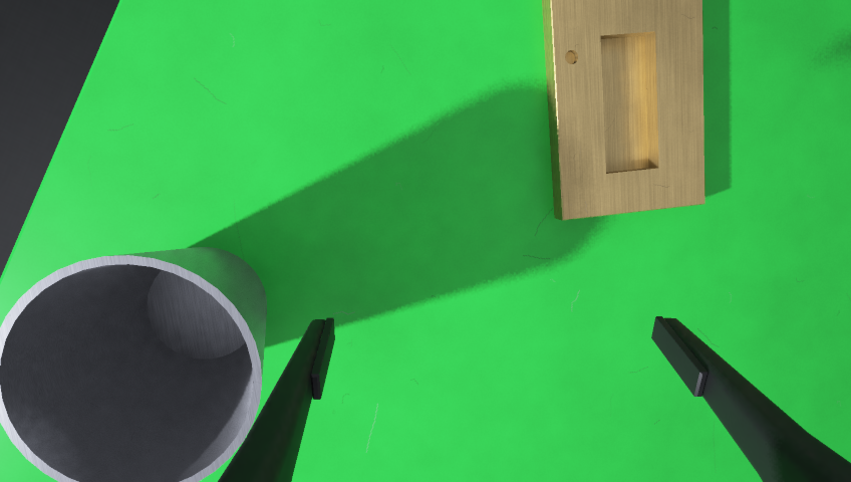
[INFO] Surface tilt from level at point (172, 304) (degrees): 0
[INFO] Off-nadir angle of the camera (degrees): 11
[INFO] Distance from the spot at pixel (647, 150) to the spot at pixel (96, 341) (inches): 11.1
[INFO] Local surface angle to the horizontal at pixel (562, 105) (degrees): 1
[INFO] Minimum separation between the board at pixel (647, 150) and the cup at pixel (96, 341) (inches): 6.1
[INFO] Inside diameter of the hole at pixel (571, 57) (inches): 0.3
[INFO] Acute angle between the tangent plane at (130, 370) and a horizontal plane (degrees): 82
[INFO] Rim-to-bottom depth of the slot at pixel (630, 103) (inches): 0.4
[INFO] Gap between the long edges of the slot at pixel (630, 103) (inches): 1.1
